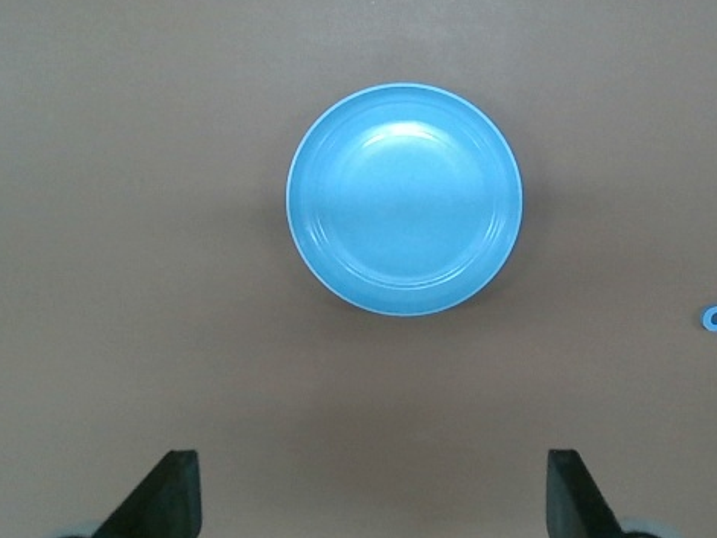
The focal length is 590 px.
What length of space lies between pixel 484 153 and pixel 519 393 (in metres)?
0.23

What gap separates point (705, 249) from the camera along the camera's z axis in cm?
50.0

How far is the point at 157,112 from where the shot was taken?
1.701 ft

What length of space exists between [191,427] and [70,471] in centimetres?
13.6

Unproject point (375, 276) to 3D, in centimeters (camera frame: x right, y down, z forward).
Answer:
(1.6, 0.6, 52.7)

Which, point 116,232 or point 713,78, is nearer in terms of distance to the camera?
point 713,78

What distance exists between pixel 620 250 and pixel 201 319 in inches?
15.28

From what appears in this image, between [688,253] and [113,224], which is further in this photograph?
[113,224]

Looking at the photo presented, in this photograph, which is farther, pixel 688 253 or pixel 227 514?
pixel 227 514

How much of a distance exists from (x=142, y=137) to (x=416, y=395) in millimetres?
340

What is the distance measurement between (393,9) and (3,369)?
0.50 meters

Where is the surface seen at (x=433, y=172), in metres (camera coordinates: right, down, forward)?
(0.064, -0.083, 0.501)

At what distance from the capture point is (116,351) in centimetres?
58.4

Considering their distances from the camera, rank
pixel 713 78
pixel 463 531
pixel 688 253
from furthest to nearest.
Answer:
pixel 463 531, pixel 688 253, pixel 713 78

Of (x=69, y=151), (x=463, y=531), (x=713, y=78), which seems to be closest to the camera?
(x=713, y=78)

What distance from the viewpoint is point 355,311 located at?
0.55 metres

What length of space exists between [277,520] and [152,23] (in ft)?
1.58

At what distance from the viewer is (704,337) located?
1.713 ft

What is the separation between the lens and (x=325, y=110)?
0.50 meters

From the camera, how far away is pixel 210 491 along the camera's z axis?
0.61 m

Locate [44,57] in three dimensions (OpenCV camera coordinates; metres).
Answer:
(-0.266, -0.180, 0.516)

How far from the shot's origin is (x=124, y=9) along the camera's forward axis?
499 millimetres

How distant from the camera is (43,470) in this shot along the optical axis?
626 mm
